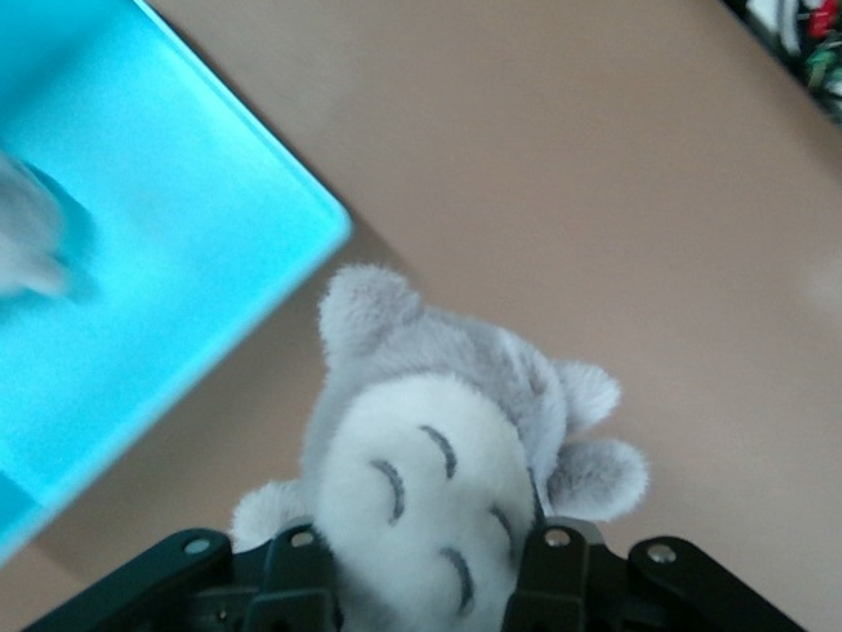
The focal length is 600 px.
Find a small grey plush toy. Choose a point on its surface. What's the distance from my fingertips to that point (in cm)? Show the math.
Where the fingertips would meet: pixel (452, 513), depth ≈ 16.4 cm
Small grey plush toy: pixel (26, 211), depth ≈ 36.1 cm
Forward = object depth - fingertip depth = 36.1 - 16.4 = 19.7 cm
Right of the fingertips ≈ -27.3 cm
Down from the fingertips ≈ -10.9 cm
Total distance = √(forward² + right² + down²) = √(19.7² + (-27.3)² + (-10.9)²) = 35.4 cm
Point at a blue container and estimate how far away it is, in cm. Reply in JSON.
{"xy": [197, 223], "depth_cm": 41.5}
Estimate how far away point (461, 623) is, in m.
0.102
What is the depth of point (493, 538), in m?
0.106
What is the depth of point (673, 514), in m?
0.464
